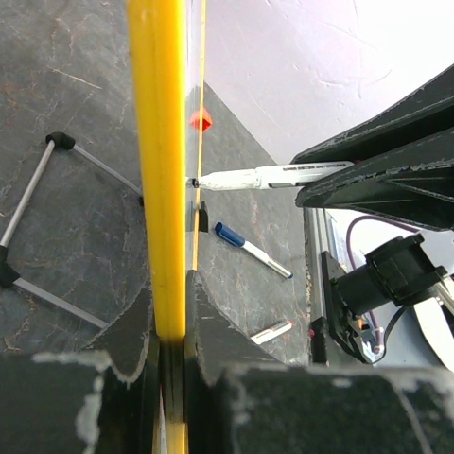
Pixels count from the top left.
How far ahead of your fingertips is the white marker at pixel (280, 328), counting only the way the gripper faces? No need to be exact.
0.12m.
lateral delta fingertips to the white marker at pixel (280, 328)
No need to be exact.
0.11m to the right.
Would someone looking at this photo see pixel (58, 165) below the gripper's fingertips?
No.
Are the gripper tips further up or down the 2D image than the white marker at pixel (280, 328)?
Up.
